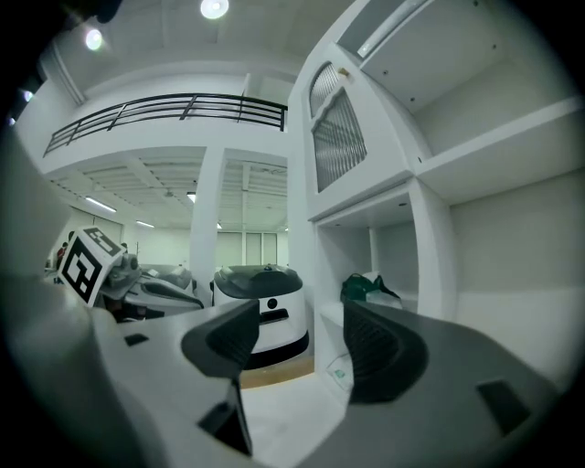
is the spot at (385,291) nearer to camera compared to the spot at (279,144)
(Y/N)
Y

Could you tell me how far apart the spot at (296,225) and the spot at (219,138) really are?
Estimated: 4.5ft.

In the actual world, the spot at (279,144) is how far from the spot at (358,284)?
It's about 6.1ft.

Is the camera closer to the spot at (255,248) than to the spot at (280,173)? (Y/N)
N

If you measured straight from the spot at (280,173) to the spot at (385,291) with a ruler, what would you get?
That's roughly 7.9ft.

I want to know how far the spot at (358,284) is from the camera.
Estimated at 0.9ft.

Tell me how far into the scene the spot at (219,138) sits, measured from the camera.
Around 4.3ft.

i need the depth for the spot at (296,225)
I'd say 3.9ft.

